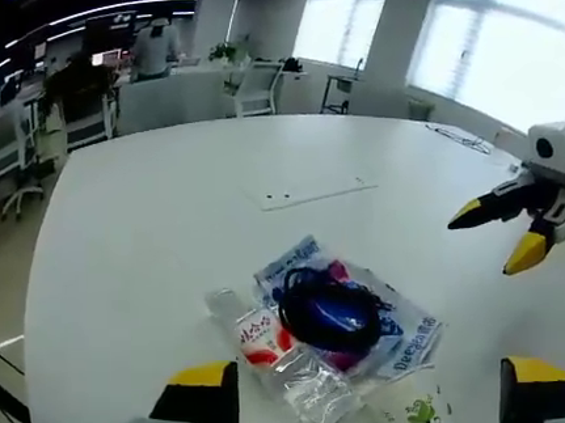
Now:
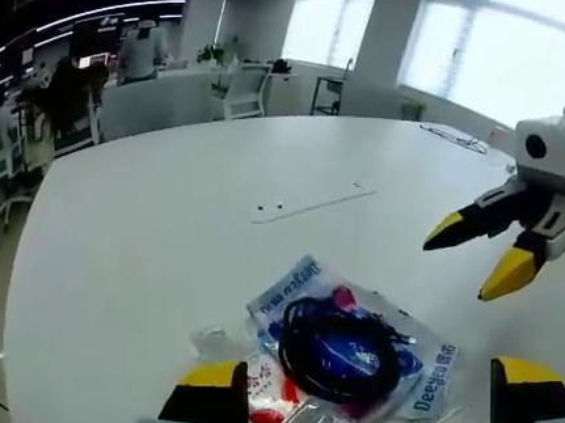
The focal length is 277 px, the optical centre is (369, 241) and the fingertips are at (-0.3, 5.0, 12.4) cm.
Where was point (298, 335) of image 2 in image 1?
[296, 299]
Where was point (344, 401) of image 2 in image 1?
[331, 354]
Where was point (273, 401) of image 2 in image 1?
[270, 344]
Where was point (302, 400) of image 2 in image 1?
[294, 345]
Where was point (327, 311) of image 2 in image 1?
[323, 280]
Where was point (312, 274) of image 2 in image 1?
[312, 251]
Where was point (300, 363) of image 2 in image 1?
[296, 321]
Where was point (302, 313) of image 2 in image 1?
[300, 280]
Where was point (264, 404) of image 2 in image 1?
[262, 346]
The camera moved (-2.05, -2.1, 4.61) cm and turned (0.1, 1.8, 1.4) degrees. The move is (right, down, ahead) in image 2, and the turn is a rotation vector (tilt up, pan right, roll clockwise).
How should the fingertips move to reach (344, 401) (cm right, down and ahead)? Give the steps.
Same point in image 1: (331, 354)
Lens distortion: too large to triangulate
Depth ≈ 16.9 cm
Right of the camera ≈ -1.8 cm
Down from the camera ≈ 11.1 cm
From the fingertips = (right, down, depth) - fingertips = (-1.8, 11.1, 16.9) - (-0.3, 5.0, 12.4) = (-1.5, 6.1, 4.5) cm
Between the fingers? no
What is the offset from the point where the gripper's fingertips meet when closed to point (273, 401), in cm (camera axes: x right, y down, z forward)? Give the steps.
Same point in image 1: (270, 344)
Lens distortion: too large to triangulate
Depth ≈ 15.4 cm
Right of the camera ≈ -6.4 cm
Down from the camera ≈ 10.6 cm
From the fingertips = (right, down, depth) - fingertips = (-6.4, 10.6, 15.4) - (-0.3, 5.0, 12.4) = (-6.1, 5.6, 3.0) cm
Between the fingers? no
